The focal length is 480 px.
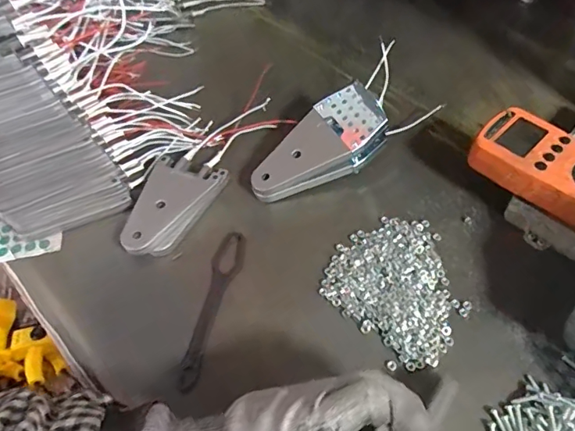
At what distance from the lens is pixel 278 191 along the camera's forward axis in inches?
17.92

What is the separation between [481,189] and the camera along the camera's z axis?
45.5cm

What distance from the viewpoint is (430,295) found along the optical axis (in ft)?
1.278

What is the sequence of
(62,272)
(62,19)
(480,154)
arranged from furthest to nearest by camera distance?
(62,272) → (480,154) → (62,19)

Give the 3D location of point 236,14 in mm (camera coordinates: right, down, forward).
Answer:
(-69, -274, 652)

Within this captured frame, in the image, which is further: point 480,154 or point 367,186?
point 367,186

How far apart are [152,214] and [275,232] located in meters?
0.113

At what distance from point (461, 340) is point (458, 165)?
18.4cm

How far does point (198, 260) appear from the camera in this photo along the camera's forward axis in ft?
1.428

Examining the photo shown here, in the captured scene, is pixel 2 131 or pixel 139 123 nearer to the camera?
pixel 2 131

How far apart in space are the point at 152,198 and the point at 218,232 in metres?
0.069

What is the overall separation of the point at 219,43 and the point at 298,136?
24.4cm

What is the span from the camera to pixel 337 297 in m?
0.396

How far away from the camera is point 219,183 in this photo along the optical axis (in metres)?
0.466

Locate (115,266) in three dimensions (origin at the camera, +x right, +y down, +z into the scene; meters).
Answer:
(-0.158, 0.047, 0.444)

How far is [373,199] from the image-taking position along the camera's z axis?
45.9cm

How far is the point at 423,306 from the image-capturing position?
0.383 meters

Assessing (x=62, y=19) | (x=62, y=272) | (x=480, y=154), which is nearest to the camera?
(x=62, y=19)

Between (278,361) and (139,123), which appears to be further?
(139,123)

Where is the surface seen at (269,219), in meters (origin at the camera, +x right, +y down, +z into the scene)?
(-0.017, 0.004, 0.461)

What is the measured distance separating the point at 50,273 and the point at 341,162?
0.288 metres

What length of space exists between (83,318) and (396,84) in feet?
1.286

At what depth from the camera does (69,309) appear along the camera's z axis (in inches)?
17.00
